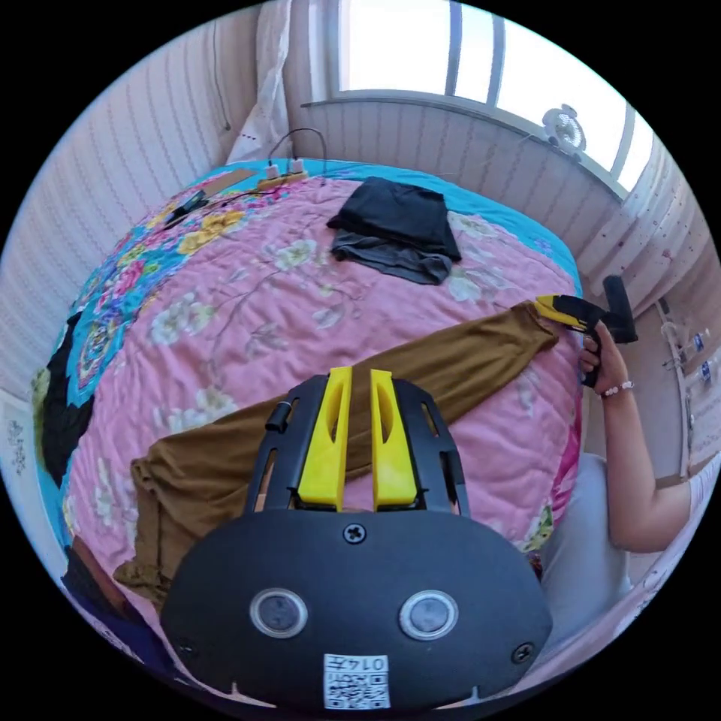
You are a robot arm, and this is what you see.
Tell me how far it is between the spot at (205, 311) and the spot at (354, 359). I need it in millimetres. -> Around 281mm.
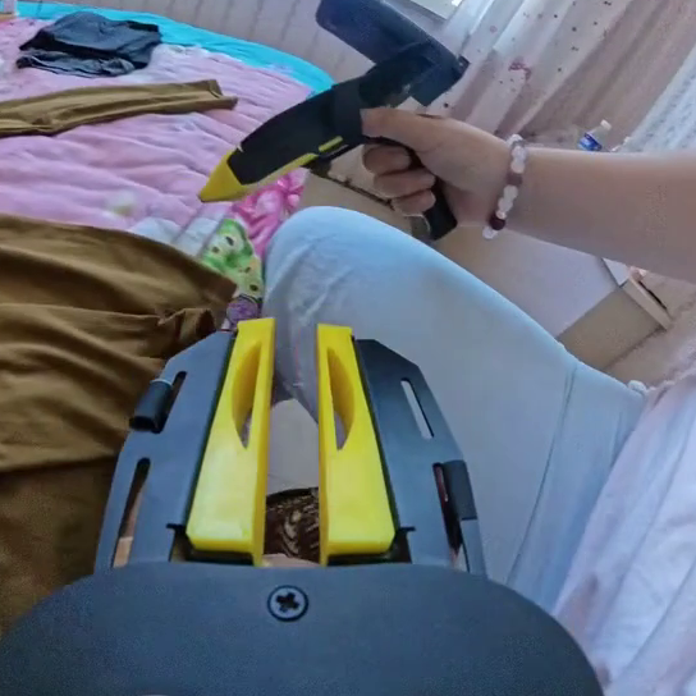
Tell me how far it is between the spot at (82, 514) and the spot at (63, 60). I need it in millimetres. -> Around 726mm.
